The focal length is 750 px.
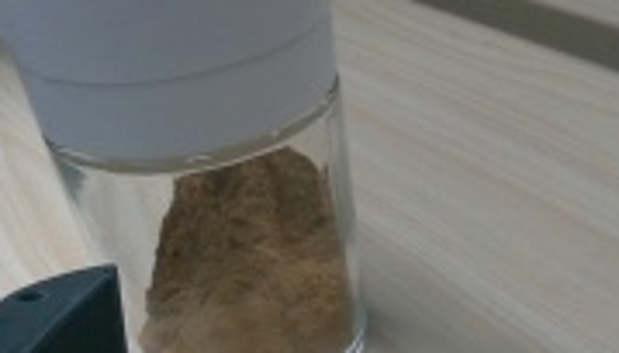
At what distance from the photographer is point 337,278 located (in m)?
0.206

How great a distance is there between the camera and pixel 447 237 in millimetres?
288

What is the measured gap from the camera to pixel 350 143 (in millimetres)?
357

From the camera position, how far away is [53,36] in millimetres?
163

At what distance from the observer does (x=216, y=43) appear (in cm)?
16.3

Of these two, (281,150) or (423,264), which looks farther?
(423,264)

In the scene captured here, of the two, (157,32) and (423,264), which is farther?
(423,264)

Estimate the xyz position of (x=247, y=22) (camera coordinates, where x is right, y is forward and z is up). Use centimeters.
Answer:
(-1.2, 16.4, 3.2)

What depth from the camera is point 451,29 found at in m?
0.455

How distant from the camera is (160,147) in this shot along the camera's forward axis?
172 millimetres

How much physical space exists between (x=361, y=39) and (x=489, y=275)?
0.751 ft

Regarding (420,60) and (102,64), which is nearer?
(102,64)

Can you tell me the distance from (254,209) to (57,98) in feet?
0.161

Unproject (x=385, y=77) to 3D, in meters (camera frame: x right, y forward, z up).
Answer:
(0.042, 0.413, 0.053)

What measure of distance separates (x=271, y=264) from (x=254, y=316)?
0.016 m

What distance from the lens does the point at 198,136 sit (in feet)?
0.562

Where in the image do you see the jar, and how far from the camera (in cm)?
(229, 178), 17.8 cm

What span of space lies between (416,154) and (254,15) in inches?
7.44
